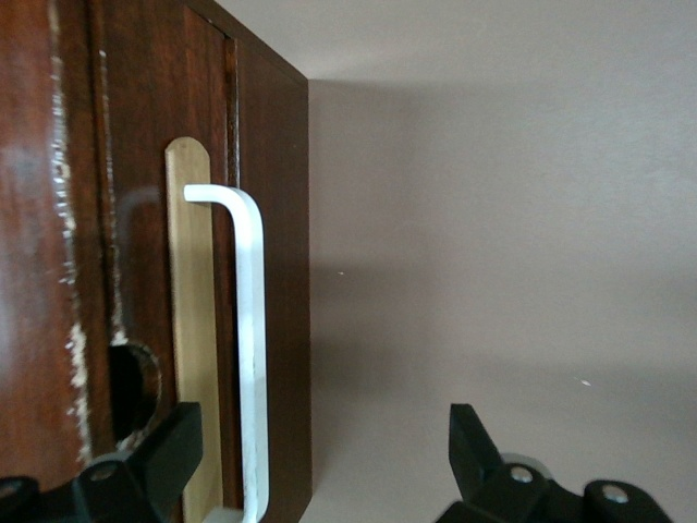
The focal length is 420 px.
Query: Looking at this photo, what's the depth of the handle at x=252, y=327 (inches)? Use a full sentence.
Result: The range from the camera to the handle at x=252, y=327 is 7.2 inches.
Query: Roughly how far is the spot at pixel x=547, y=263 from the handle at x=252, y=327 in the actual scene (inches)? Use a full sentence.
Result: The handle at x=252, y=327 lies at a distance from the spot at pixel x=547, y=263 of about 8.2 inches.
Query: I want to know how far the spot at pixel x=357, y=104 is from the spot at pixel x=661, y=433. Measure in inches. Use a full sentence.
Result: The spot at pixel x=357, y=104 and the spot at pixel x=661, y=433 are 12.2 inches apart.
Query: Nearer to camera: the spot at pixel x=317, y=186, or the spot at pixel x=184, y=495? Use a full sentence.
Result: Weighing the spot at pixel x=317, y=186 against the spot at pixel x=184, y=495 for camera distance, the nearer is the spot at pixel x=184, y=495.
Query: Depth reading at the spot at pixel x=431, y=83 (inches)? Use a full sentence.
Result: From the lens, the spot at pixel x=431, y=83 is about 11.7 inches away.
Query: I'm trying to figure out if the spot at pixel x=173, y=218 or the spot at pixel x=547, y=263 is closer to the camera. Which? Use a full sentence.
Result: In the depth comparison of the spot at pixel x=173, y=218 and the spot at pixel x=547, y=263, the closer one is the spot at pixel x=173, y=218.
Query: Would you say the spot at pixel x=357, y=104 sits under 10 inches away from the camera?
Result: No.
